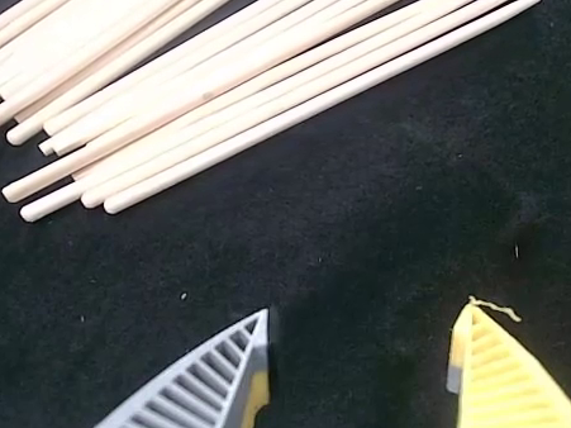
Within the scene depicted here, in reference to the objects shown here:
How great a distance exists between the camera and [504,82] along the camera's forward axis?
219mm

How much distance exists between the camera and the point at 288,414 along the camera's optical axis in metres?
0.173

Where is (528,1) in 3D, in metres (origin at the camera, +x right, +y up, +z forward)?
(0.097, 0.085, 0.231)

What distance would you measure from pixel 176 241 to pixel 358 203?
0.208 ft

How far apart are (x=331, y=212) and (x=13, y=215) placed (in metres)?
0.106

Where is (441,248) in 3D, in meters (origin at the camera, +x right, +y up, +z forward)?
(0.053, -0.012, 0.193)

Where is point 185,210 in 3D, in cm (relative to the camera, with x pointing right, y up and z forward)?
(-3.4, 0.1, 19.7)

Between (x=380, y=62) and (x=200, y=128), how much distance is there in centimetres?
7.3

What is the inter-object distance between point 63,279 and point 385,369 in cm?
10.6

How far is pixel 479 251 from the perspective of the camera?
0.193 m

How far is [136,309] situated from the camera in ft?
0.604

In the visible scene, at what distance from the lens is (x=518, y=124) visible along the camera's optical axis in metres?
0.212

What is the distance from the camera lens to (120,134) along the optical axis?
20.3 centimetres

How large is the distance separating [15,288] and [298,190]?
0.097 metres

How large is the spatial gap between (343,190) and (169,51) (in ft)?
0.287

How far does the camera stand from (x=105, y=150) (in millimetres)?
203

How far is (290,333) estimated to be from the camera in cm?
18.2

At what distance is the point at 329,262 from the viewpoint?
0.191m
